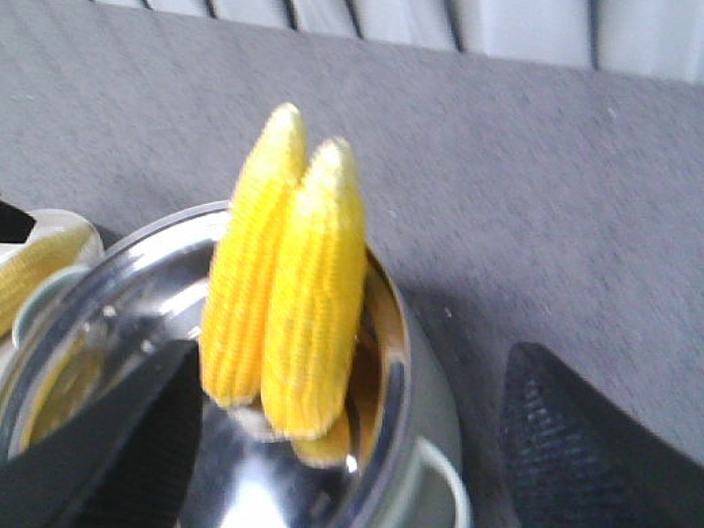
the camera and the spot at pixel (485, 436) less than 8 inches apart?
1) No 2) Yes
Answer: 1
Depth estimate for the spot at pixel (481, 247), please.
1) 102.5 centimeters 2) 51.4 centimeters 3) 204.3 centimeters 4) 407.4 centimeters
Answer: 2
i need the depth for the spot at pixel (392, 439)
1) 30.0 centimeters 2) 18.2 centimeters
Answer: 1
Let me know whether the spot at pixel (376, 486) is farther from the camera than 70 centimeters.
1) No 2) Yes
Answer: 1
